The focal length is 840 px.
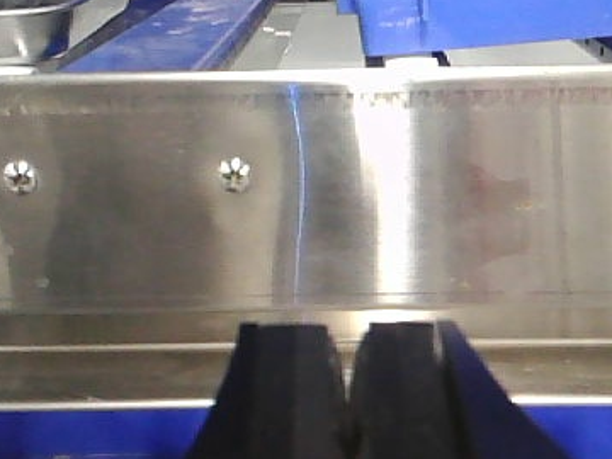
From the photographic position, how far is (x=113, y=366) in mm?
251

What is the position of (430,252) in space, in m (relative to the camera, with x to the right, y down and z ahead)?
(0.034, 0.006, 0.231)

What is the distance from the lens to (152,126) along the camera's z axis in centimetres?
22.4

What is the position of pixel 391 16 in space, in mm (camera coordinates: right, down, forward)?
(34, -86, 331)

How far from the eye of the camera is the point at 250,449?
0.090 meters

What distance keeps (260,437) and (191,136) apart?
0.143m

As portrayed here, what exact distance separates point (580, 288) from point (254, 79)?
0.107 metres

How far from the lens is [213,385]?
249mm

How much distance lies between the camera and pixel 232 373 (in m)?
0.104

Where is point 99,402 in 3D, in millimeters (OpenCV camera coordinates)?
(-60, 50, 256)

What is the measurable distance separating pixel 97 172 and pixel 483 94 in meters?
0.105

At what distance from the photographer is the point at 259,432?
3.64 inches

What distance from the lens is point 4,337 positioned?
0.807 feet

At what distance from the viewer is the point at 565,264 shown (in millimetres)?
231

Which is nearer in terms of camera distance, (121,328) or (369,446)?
(369,446)

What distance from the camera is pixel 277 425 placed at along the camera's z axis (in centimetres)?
9.3

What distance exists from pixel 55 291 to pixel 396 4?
17.6 centimetres

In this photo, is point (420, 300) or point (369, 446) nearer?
point (369, 446)

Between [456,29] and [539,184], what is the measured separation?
0.130 metres
